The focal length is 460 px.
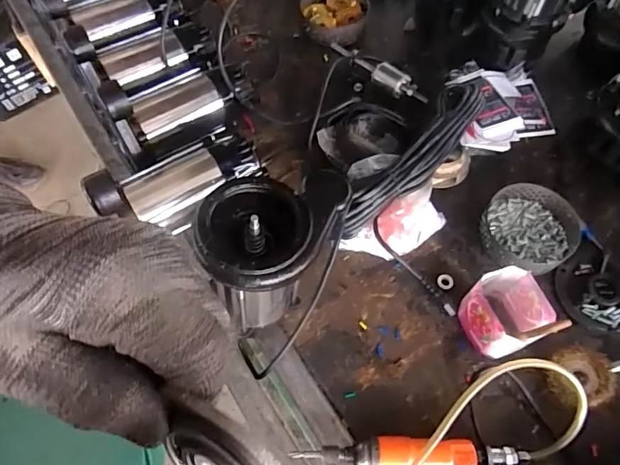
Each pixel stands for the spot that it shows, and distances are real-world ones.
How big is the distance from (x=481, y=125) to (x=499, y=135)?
0.106 feet

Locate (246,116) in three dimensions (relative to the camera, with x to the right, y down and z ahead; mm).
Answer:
(-112, -204, 813)

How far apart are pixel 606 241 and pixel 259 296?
1.807ft

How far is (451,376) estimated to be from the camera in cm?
61.6

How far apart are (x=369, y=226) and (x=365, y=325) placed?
141 mm

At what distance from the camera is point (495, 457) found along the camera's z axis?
0.55 m

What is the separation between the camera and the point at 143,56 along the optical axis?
763 millimetres

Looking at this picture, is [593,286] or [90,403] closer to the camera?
[90,403]

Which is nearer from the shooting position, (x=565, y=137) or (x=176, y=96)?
(x=176, y=96)

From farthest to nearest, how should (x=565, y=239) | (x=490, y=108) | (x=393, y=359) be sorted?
(x=490, y=108) > (x=565, y=239) > (x=393, y=359)

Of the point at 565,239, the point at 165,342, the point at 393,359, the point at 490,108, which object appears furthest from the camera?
the point at 490,108

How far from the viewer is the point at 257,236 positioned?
0.47 meters

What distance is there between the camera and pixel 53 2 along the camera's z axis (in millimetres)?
732

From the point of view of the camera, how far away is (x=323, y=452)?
55.1cm

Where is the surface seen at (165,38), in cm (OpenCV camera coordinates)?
(-24.4, -32.8, 78.1)

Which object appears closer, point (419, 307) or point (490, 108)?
point (419, 307)

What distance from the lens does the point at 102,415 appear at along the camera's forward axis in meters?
0.16

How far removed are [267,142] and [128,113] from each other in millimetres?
229

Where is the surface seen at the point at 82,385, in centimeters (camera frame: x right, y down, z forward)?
(-7.9, 5.3, 16.1)

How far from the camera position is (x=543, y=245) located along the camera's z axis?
69.3cm

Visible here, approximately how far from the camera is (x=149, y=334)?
159 millimetres

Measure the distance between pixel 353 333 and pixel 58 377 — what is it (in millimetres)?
508

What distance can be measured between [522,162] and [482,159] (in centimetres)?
6.5
